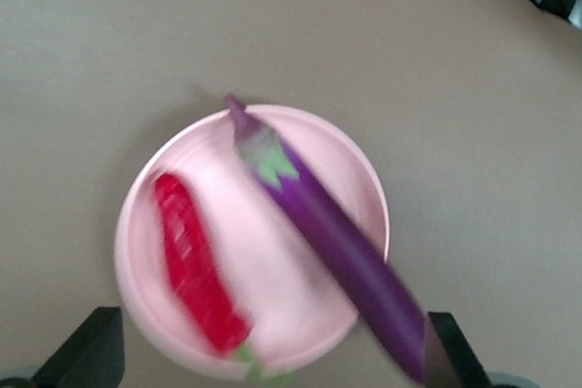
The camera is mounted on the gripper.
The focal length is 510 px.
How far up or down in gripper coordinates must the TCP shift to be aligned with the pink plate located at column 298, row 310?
3.5 inches down.
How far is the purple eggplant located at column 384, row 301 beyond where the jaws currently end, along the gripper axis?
Approx. 8.1 inches.
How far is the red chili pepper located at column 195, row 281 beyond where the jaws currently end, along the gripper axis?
Approx. 7.8 inches.
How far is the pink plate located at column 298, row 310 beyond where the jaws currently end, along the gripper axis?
Approx. 9.5 inches.
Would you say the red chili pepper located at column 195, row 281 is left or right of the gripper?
Left.
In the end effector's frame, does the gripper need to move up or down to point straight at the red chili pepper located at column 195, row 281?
Down.
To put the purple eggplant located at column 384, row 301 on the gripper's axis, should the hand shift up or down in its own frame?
Down.
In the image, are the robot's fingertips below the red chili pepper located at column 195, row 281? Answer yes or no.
Yes.
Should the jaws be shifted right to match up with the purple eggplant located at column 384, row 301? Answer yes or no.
Yes.
